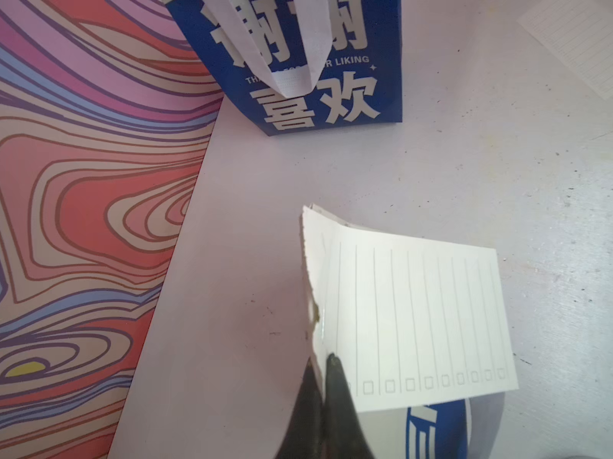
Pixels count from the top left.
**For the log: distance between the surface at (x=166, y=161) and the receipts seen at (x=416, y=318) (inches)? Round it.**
Around 16in.

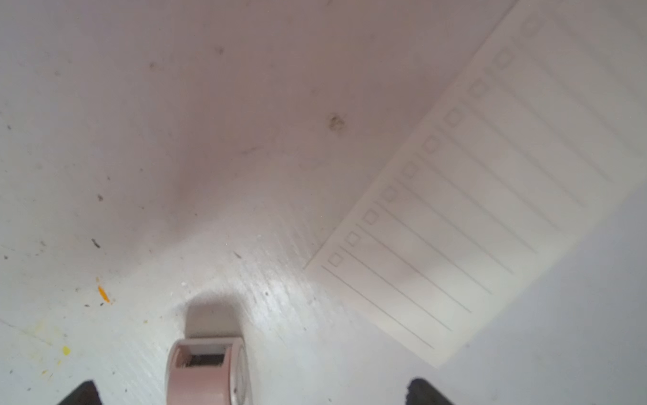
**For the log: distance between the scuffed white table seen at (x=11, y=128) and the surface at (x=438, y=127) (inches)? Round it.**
Around 6in.

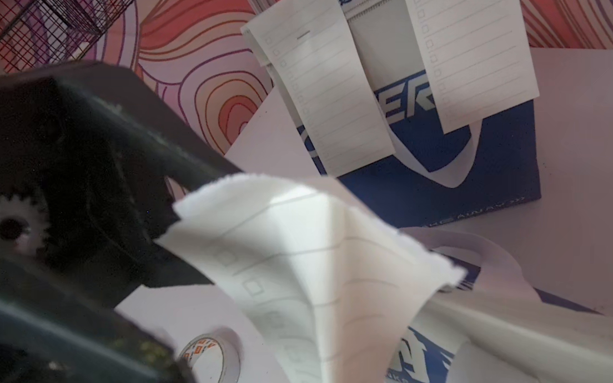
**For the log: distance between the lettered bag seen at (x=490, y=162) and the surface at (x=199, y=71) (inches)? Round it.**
Around 23in.

